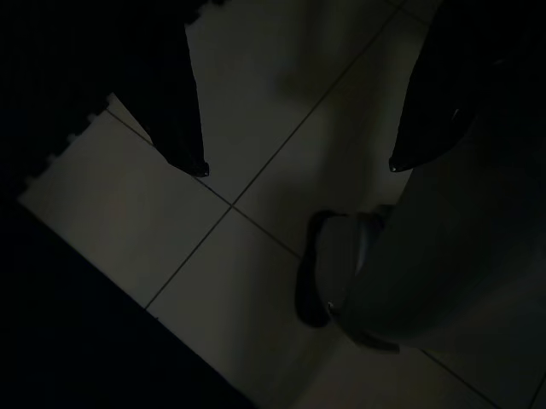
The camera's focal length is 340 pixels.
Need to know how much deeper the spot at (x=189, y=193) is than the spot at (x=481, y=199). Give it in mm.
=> ~507 mm
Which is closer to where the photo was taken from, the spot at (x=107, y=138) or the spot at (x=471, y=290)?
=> The spot at (x=471, y=290)
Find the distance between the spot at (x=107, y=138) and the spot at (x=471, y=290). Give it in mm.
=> ~687 mm
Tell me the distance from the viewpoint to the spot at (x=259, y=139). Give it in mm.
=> ~657 mm
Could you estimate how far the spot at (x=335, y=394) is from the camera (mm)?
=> ~537 mm
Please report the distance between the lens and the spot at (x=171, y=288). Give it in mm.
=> ~586 mm
